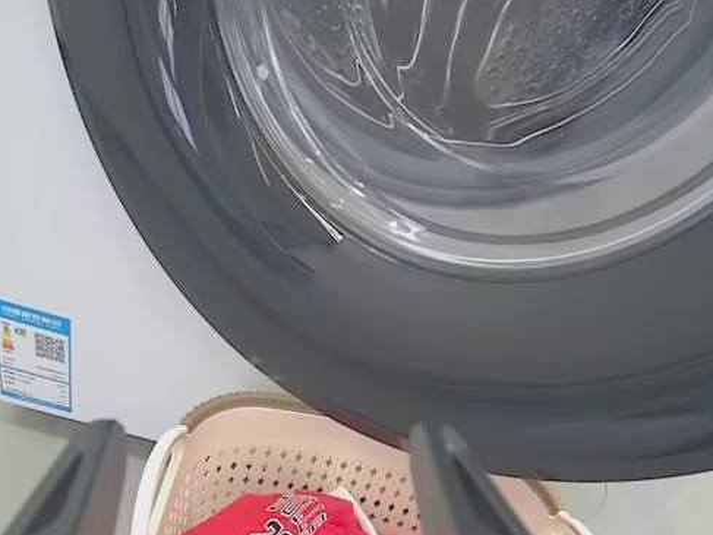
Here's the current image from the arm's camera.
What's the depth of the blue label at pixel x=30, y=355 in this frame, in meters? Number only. 0.554
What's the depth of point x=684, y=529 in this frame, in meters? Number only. 0.687
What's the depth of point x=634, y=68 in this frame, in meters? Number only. 0.455
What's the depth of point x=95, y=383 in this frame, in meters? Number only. 0.562
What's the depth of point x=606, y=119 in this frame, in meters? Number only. 0.465
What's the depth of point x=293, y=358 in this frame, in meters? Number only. 0.425
